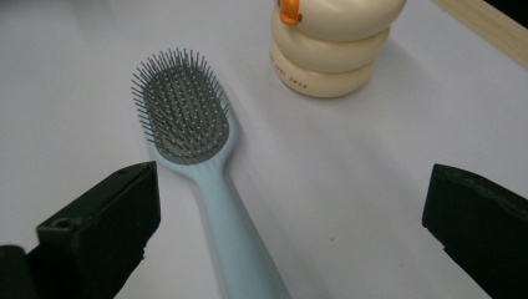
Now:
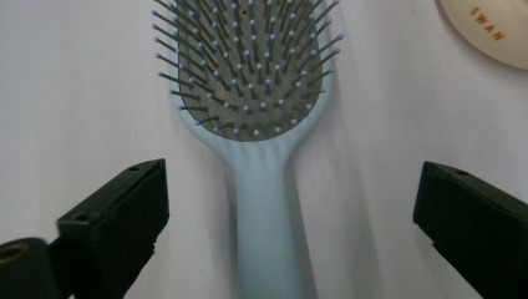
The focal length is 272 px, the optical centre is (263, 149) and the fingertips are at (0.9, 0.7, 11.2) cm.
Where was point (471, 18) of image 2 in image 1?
[291, 81]
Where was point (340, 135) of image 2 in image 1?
[248, 165]
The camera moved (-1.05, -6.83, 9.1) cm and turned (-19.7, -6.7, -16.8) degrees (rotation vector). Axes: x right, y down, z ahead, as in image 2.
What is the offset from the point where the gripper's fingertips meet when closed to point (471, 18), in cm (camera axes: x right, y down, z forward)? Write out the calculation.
Match in image 1: (291, 81)
Lens distortion: small
With the camera's turn undone = (291, 81) rotated by (19.7, 6.7, 16.8) degrees = (368, -15)
Disparity in x = 368 - 471 = -103 px
Pixels from centre = 368 - 263 = 105 px
Depth = (focal length * move right - pixels from centre * move ahead) / disparity = (272 * (-1.05) - 105 * 9.1) / (-103) = (-285.6 - 955.5) / (-103) = -1241.1 / (-103) = 12.0 cm
Right of the camera ~ 9.3 cm
Down from the camera ~ -5.9 cm
Offset = (right, down, depth) - fingertips = (9.3, -5.9, 12.0) - (0.9, 0.7, 11.2) = (8.4, -6.6, 0.8) cm
Between the fingers? no
